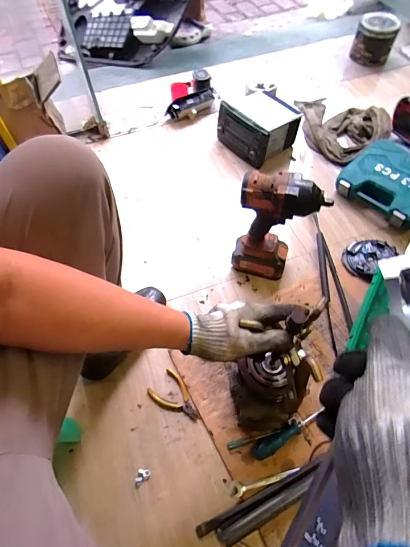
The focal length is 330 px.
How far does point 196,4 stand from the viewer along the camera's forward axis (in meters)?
1.83

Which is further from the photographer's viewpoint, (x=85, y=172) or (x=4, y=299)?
(x=85, y=172)

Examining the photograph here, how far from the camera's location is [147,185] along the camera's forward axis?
41.41 inches

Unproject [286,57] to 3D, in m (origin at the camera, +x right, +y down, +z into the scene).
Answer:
(0.356, -0.946, 1.487)

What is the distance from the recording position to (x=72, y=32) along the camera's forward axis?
1.81m

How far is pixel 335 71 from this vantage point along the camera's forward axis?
4.747 ft

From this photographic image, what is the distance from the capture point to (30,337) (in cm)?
32.1

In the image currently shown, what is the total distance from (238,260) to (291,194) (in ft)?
0.79

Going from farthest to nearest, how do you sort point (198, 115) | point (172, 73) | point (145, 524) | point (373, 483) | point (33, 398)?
point (172, 73) > point (198, 115) > point (145, 524) > point (33, 398) > point (373, 483)

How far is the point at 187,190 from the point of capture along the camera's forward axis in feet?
3.46

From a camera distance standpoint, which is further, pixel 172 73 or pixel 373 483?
pixel 172 73

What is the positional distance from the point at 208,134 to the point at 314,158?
1.211ft

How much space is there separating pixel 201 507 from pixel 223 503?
4.1cm

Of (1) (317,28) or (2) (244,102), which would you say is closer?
(2) (244,102)

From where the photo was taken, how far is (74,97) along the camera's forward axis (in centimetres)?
132.3

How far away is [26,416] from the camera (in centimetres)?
32.8

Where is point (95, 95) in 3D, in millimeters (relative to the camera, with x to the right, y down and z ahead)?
(-423, -691, 1304)

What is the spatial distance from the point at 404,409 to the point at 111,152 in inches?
46.66

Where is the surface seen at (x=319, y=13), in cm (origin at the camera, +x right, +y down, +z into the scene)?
(72.1, -163.3, 213.6)

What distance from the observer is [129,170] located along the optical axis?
1.08 meters

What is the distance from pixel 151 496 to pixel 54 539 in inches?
15.45

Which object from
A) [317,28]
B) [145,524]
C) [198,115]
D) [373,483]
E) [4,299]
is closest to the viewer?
[373,483]

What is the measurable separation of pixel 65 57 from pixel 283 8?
1.48 meters
